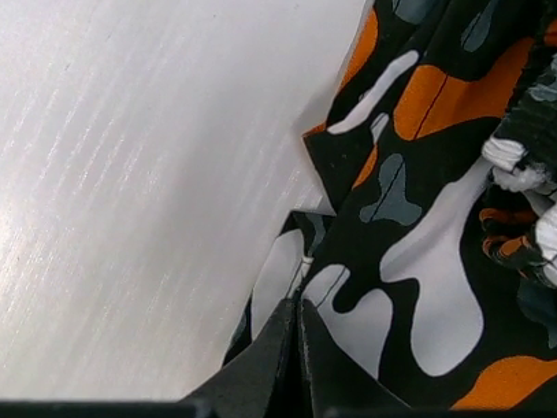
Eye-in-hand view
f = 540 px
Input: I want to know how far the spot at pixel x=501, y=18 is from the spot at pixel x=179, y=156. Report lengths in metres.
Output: 0.089 m
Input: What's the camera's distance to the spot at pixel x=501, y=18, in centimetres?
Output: 13.5 cm
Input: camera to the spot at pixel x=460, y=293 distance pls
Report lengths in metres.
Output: 0.144 m
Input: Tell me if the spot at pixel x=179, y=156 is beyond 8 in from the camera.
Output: no
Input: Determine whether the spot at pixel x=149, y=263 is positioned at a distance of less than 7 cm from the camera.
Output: no
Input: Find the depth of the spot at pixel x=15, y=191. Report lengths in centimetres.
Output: 14.3 cm
